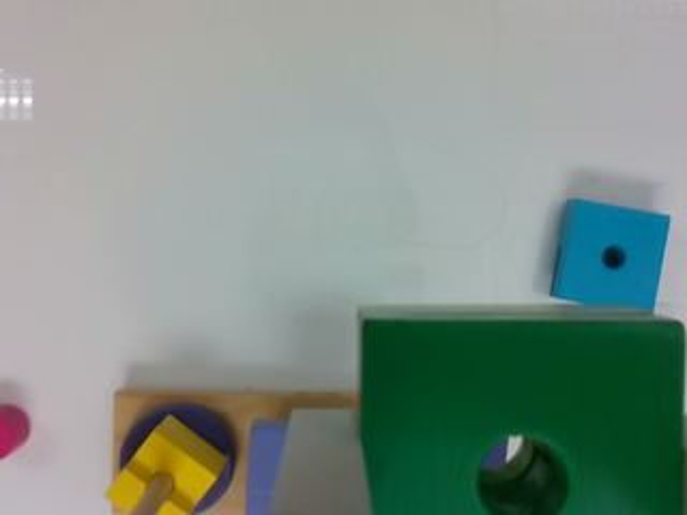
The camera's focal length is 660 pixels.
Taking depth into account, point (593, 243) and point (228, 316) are 10.3 inches apart.
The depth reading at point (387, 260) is 18.9 inches.
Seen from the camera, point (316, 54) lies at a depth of 18.6 inches.
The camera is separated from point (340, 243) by 18.9 inches.
